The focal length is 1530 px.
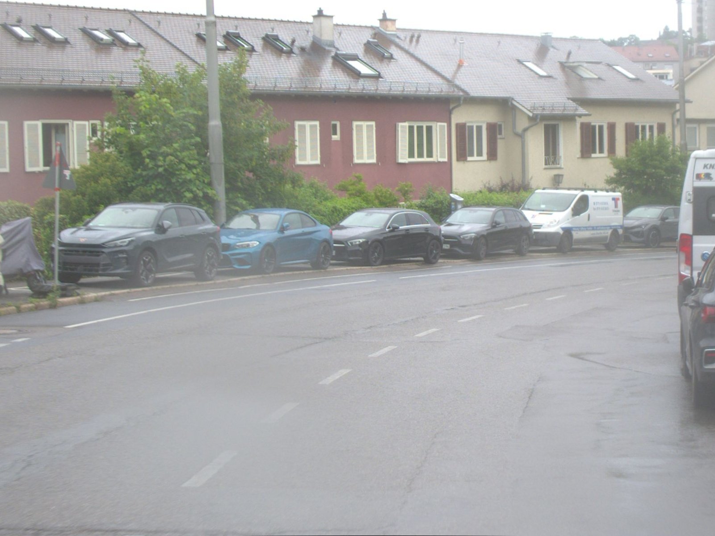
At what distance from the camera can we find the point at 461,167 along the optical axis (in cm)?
5790

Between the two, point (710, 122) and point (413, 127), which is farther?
point (710, 122)

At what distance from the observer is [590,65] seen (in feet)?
217

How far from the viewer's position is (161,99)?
37.8 meters

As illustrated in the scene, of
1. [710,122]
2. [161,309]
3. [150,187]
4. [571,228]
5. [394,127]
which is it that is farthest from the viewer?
[710,122]

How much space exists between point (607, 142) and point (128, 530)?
188 ft

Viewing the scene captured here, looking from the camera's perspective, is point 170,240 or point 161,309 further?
point 170,240

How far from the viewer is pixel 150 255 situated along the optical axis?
28.6 meters

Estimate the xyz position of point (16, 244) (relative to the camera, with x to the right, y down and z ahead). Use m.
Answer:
(-5.54, -0.38, 24.90)

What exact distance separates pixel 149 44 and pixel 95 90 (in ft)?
15.4

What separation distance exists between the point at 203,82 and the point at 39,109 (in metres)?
5.55

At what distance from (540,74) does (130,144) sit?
1075 inches

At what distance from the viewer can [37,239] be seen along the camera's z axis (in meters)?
26.3

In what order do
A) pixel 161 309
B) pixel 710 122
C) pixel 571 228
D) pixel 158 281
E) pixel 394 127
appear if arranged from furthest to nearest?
1. pixel 710 122
2. pixel 394 127
3. pixel 571 228
4. pixel 158 281
5. pixel 161 309

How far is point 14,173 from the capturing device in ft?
143

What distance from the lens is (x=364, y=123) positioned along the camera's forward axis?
54.0m

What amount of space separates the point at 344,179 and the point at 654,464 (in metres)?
43.0

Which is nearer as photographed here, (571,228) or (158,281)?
(158,281)

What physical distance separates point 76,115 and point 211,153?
8936 millimetres

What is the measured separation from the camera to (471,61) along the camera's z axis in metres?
60.9

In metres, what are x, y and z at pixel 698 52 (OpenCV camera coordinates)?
(13.32, -8.36, 59.76)

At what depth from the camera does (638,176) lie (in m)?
59.7

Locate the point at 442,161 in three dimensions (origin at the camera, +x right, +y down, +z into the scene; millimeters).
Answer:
(3181, -3979, 57171)
